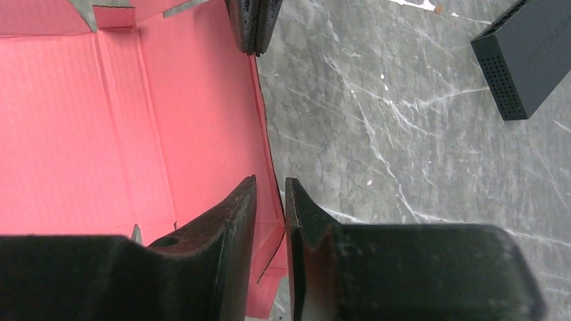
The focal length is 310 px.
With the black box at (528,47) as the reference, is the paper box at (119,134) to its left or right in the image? left
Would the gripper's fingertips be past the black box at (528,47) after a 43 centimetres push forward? Yes.
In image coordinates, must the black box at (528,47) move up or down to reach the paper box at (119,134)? down
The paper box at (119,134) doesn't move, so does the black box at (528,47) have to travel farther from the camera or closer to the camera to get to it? closer
